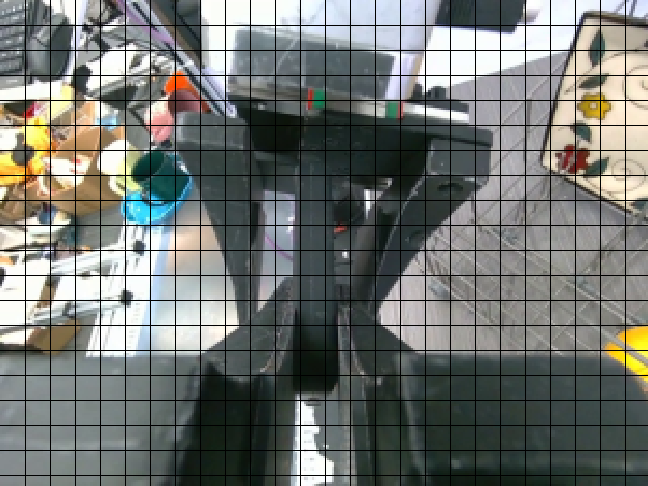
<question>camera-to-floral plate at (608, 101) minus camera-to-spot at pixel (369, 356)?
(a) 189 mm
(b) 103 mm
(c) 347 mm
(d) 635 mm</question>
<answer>c</answer>
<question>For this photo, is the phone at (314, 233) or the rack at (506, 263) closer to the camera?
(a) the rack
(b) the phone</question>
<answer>b</answer>
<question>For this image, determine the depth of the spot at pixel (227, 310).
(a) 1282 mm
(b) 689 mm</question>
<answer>b</answer>
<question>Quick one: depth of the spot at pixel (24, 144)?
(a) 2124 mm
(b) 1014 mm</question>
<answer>a</answer>
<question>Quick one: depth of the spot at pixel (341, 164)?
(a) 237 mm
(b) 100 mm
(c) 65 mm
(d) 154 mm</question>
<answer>d</answer>
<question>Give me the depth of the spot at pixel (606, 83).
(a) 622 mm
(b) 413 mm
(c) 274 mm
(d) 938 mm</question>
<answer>b</answer>
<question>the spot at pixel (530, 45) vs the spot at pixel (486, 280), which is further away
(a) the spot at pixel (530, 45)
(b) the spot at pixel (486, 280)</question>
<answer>a</answer>
